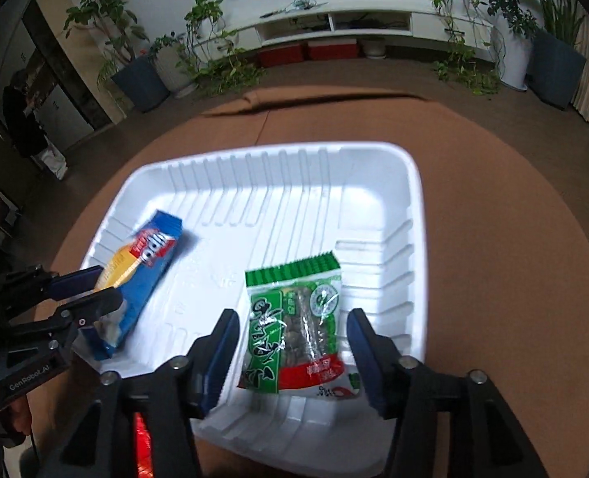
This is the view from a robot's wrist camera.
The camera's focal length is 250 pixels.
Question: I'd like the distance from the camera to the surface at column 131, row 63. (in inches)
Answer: 55 inches or so.

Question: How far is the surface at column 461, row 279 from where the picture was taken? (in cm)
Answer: 13 centimeters from the camera.

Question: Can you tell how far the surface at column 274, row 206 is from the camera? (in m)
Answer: Its depth is about 0.19 meters.

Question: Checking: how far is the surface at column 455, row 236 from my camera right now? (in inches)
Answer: It's about 6 inches away.

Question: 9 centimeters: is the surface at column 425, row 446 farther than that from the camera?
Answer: nope

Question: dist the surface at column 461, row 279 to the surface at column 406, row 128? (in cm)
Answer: Somewhere around 15 centimeters.

